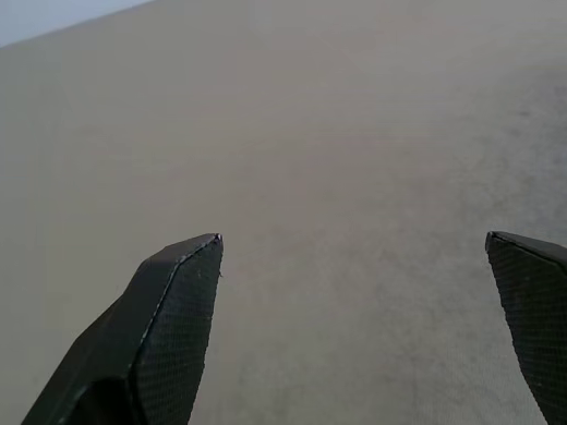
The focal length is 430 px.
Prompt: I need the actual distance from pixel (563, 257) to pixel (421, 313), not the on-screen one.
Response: Close to 0.08 m.

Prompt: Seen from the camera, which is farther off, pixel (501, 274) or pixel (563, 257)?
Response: The more distant is pixel (501, 274).

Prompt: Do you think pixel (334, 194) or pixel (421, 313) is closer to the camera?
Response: Pixel (421, 313) sits closer.

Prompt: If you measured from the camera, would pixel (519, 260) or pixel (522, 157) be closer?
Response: Pixel (519, 260) is closer to the camera.

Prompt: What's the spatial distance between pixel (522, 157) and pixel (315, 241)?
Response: 0.12 m

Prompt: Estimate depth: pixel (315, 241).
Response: Estimated at 0.19 m.

